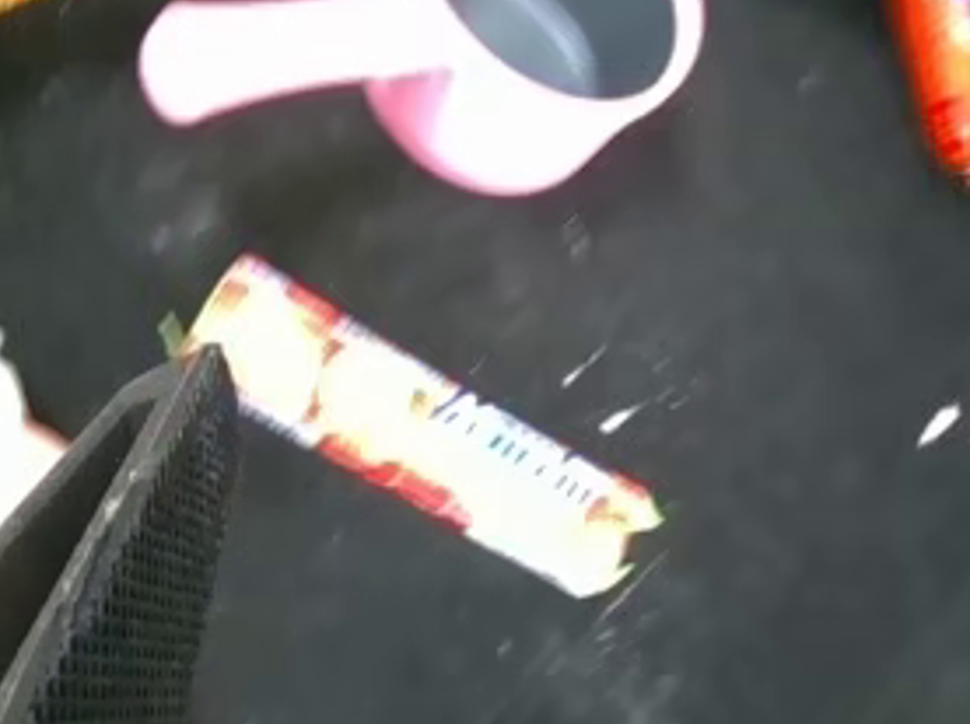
Operator: If the handle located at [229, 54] were picked up and set down at the pink saucepan, which way would it have moved across the image: left or right?
Robot: right
Operator: Does moving the handle to where the pink saucepan is mean moving it farther from the camera or closer to the camera?
Robot: farther
Operator: With an aperture of 1 cm, is the gripper too narrow for the handle? (yes/no)
Robot: yes
